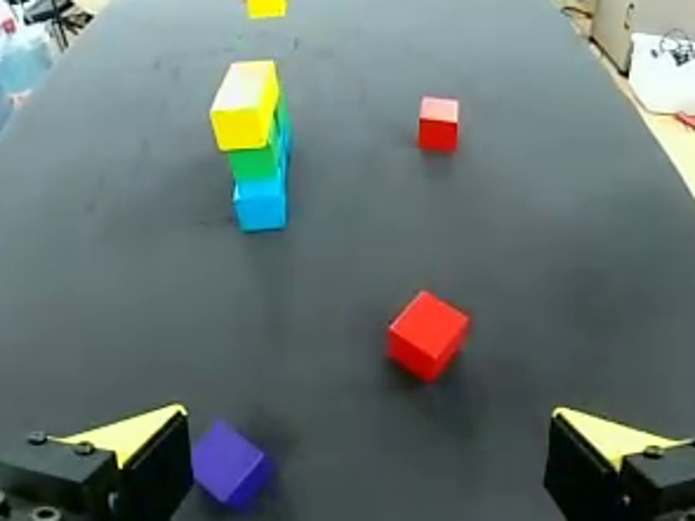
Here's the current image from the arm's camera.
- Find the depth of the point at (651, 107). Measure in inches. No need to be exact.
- The camera is 66 in from the point at (651, 107).
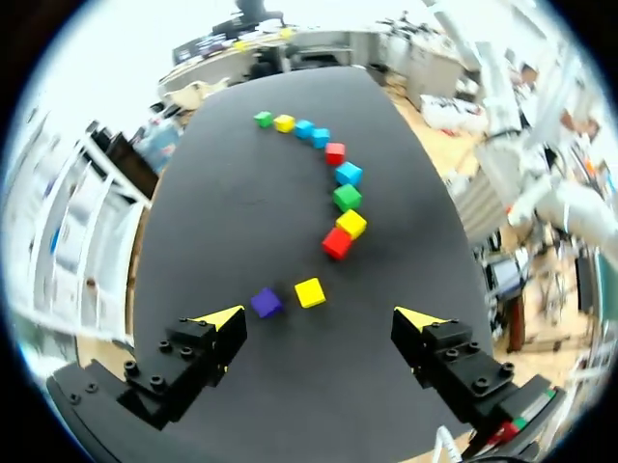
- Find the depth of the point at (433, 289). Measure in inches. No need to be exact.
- The camera is 11 in from the point at (433, 289).
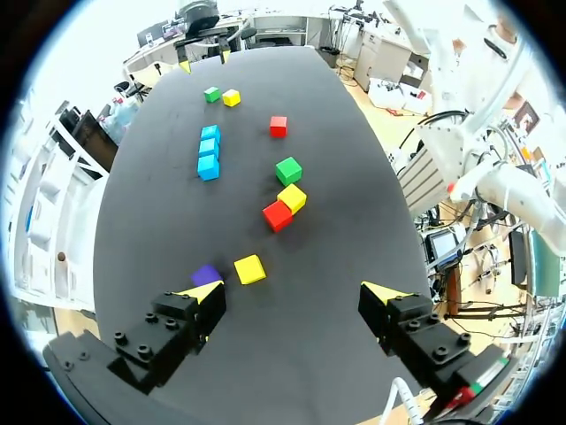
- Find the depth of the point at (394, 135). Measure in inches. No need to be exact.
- The camera is 56 in from the point at (394, 135).
